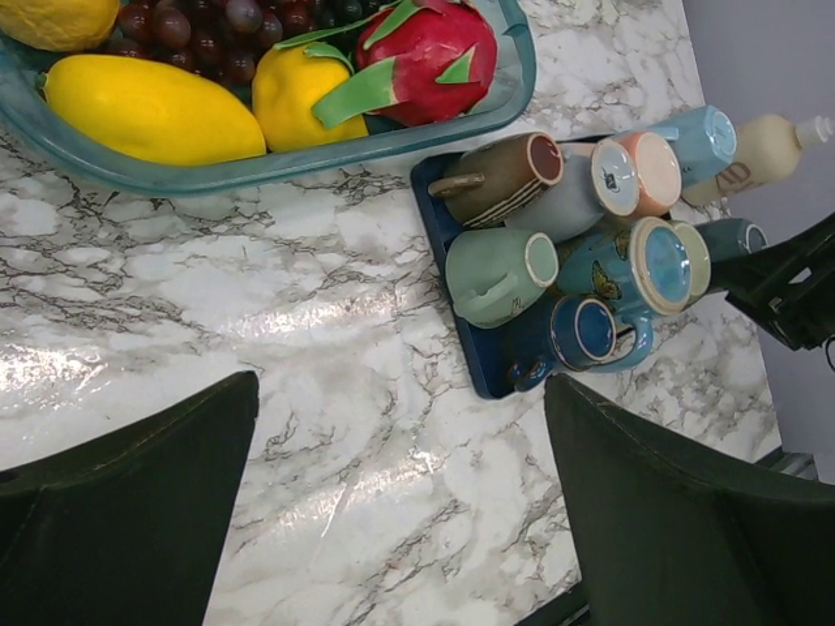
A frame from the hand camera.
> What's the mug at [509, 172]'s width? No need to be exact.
About 2 in
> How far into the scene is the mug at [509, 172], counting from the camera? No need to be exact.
About 15 in
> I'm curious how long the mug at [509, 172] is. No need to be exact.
About 4 in
